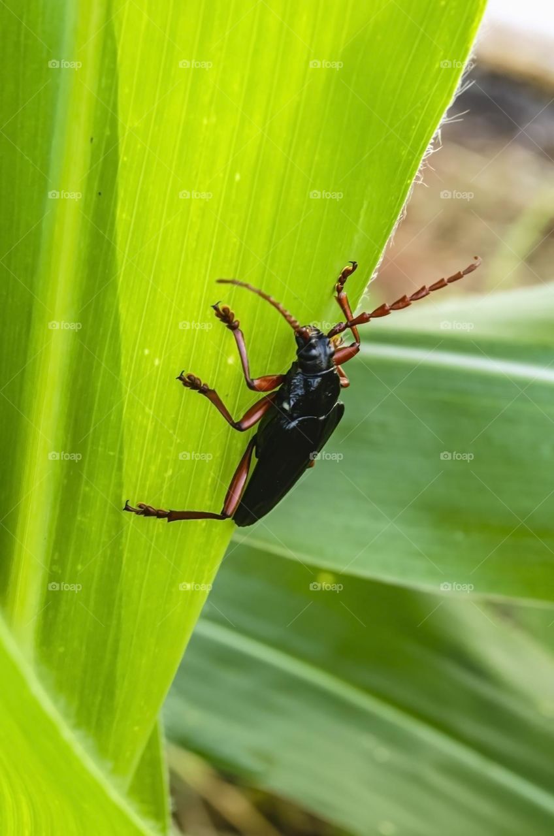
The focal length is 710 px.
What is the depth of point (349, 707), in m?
0.12
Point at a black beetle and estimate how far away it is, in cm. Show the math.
Position in the image: (286, 403)
Opposite edges: (193, 519), (477, 258)
Apparent span = √((477 − 193)² + (519 − 258)²) = 386 px
True span ≈ 4.9 cm
Depth = focal length × true span / apparent span = 710 × 4.9 / 386 = 9.0 cm
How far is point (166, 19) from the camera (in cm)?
6.0
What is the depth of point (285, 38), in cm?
6.1
